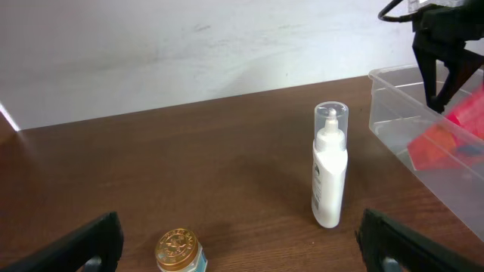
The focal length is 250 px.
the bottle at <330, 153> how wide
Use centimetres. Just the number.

3.0

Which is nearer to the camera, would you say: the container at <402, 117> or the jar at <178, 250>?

jar

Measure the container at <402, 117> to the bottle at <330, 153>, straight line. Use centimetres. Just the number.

17.3

